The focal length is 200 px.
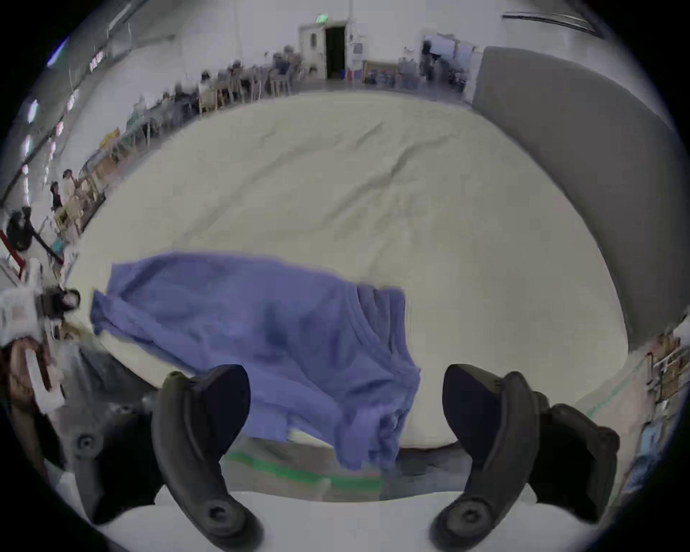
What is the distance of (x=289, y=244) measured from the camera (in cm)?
28.0

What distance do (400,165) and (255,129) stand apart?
1.791ft

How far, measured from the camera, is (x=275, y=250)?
276 mm

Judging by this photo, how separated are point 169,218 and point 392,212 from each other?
1.518ft

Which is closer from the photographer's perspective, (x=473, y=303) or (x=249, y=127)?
(x=473, y=303)

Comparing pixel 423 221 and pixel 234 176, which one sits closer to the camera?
pixel 423 221

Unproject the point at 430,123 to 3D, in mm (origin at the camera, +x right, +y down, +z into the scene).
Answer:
(310, -555, 564)

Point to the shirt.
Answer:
(262, 328)

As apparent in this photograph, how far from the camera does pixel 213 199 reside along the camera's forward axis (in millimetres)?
344

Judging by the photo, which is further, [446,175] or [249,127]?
[249,127]

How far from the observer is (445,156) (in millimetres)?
416

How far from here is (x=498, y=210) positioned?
317 mm

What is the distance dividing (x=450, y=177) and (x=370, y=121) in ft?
1.213

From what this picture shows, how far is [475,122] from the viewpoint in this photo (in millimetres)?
668

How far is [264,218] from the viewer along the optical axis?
1.011 ft

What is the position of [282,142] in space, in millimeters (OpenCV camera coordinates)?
(-168, -362, 462)

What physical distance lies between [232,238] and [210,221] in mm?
76

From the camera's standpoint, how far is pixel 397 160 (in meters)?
0.390
